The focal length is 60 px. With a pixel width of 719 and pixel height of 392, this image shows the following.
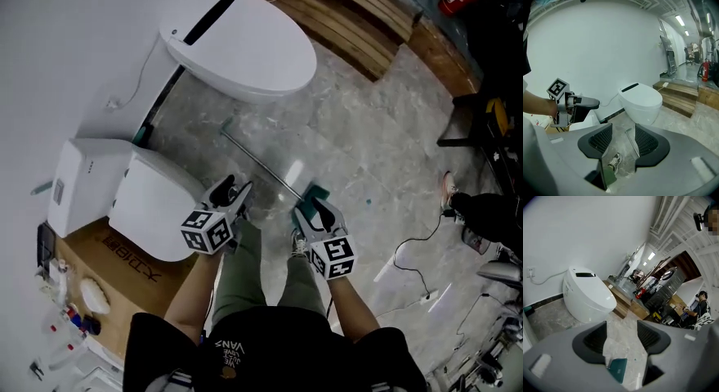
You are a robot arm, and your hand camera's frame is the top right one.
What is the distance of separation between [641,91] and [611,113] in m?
0.694

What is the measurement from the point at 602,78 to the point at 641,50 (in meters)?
0.931

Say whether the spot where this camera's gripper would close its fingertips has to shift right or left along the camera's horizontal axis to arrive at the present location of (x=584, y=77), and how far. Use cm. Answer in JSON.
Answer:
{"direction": "left", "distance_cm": 50.5}

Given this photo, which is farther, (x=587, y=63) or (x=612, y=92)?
(x=612, y=92)

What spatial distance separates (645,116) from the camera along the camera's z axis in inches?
22.03

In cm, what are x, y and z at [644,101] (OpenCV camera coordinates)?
(22.7, 3.3, 54.2)

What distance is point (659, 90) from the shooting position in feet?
3.878

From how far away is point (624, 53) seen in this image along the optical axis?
0.809m

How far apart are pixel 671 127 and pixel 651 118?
352 mm

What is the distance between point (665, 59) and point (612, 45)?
160.5 cm

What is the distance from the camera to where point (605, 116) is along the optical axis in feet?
3.449

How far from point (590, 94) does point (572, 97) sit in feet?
2.357

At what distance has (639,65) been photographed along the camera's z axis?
99.2 centimetres

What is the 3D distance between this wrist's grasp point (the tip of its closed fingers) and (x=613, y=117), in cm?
108.5

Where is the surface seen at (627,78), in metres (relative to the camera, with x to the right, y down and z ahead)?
(0.110, -0.342, 0.983)

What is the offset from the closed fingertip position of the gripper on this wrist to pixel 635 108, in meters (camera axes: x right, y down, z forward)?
(0.150, 0.053, 0.457)

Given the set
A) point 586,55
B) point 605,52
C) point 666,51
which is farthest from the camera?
point 666,51

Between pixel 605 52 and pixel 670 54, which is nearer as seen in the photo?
pixel 605 52

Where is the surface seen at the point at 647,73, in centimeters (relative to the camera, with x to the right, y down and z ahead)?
(58.3, -53.3, 113.7)

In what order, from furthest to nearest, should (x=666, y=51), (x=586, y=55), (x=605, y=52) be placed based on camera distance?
(x=666, y=51) > (x=605, y=52) > (x=586, y=55)

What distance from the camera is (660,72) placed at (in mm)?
1326

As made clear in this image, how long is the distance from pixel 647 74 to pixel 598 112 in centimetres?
125.0

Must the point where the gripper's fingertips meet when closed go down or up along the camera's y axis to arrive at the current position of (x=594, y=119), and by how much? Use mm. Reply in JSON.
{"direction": "down", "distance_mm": 226}

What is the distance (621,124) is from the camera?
0.929 m

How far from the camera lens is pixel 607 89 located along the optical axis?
902mm

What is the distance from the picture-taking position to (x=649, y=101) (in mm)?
515
